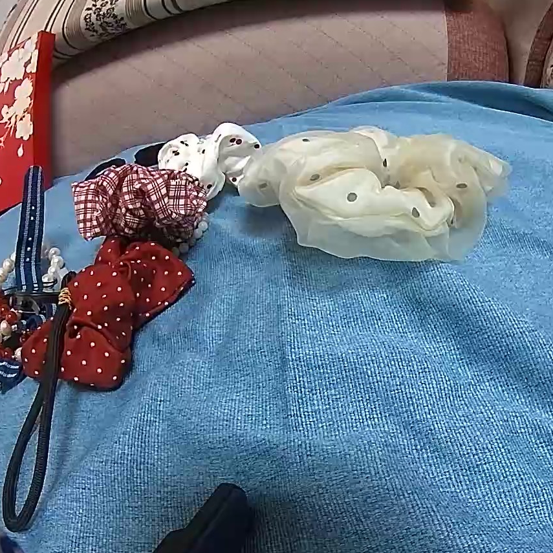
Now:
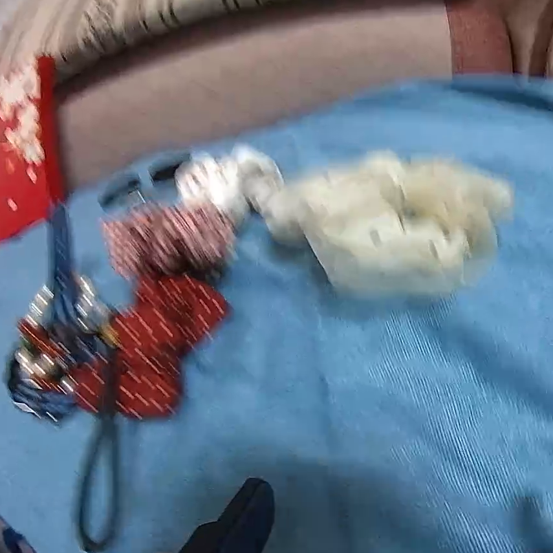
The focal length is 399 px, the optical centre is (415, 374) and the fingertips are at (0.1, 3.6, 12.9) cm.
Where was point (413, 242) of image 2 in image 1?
[394, 204]
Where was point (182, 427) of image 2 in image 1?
[124, 397]
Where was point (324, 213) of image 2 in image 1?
[298, 171]
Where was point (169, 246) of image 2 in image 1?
[132, 200]
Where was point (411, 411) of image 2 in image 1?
[381, 389]
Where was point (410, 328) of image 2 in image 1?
[386, 301]
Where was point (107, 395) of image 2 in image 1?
[53, 361]
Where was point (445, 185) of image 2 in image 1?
[433, 150]
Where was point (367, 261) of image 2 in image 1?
[341, 223]
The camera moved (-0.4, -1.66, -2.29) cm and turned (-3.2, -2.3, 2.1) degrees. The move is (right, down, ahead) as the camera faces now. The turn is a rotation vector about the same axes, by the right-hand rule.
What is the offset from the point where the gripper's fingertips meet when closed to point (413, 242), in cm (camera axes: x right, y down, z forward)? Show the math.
Same point in image 1: (394, 204)
Lens distortion: too large to triangulate
Depth ≈ 16.5 cm
Right of the camera ≈ -0.1 cm
Down from the camera ≈ -5.7 cm
From the fingertips = (right, down, depth) - fingertips = (-0.1, -5.7, 16.5) - (0.1, 3.6, 12.9) = (-0.2, -9.3, 3.6) cm
Between the fingers? no
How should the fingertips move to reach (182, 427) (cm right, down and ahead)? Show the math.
Same point in image 1: (124, 397)
Lens distortion: noticeable, but triangulation still works here
With the camera's turn undone = (124, 397) rotated by (3.2, 2.3, -2.1) degrees = (149, 384)
Disparity in y = 384 - 427 = -43 px
Pixels from centre = 384 - 374 = 10 px
Depth = (focal length × move down - pixels from centre × move ahead) / disparity = (399 × (-1.66) - 10 × (-2.29)) / (-43) = (-662.34 - (-22.9)) / (-43) = -639.44 / (-43) = 14.9 cm
Right of the camera ≈ -10.0 cm
Down from the camera ≈ 2.2 cm
From the fingertips = (right, down, depth) - fingertips = (-10.0, 2.2, 14.9) - (0.1, 3.6, 12.9) = (-10.1, -1.4, 2.0) cm
Between the fingers? no
